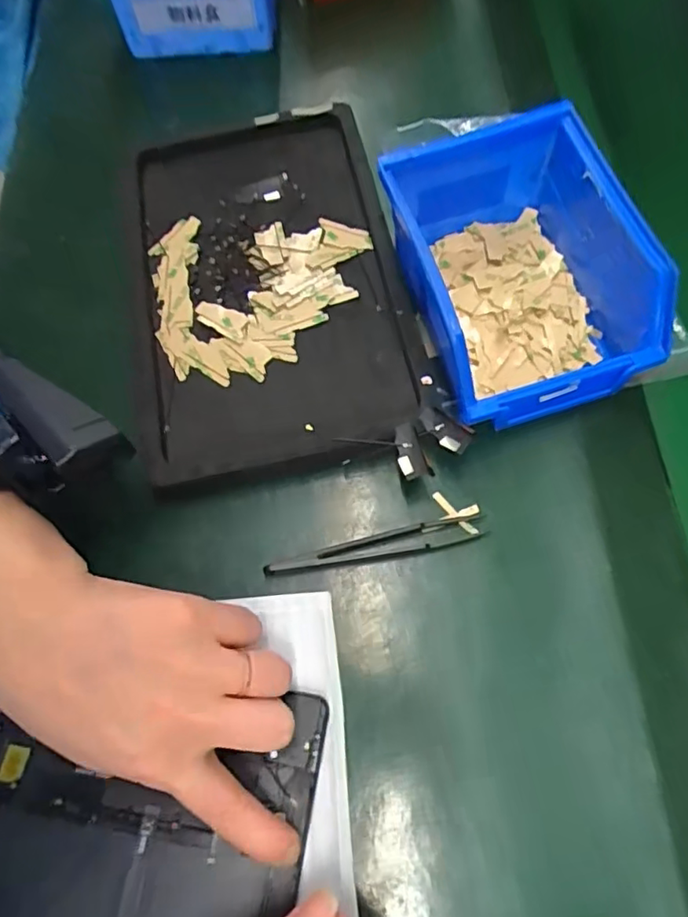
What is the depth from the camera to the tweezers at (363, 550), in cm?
29.1
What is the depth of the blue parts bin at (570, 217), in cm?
30.8
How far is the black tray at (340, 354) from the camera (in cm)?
36.0
